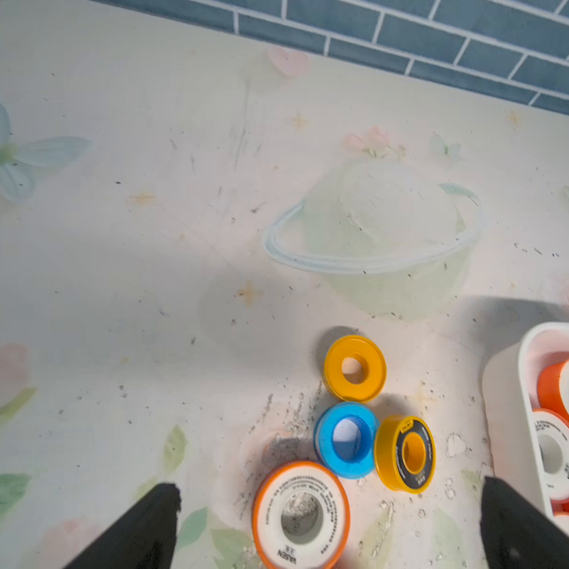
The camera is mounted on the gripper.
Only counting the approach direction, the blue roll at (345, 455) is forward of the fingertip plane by 12.1 centimeters.
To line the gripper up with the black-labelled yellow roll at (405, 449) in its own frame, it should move 6.5 centimeters to the right and 13.3 centimeters down.
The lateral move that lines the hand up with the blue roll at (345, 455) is 1.5 centimeters to the right.
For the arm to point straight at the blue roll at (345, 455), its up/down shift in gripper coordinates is 13.5 centimeters down.
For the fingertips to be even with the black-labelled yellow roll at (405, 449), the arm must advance 12.4 centimeters.
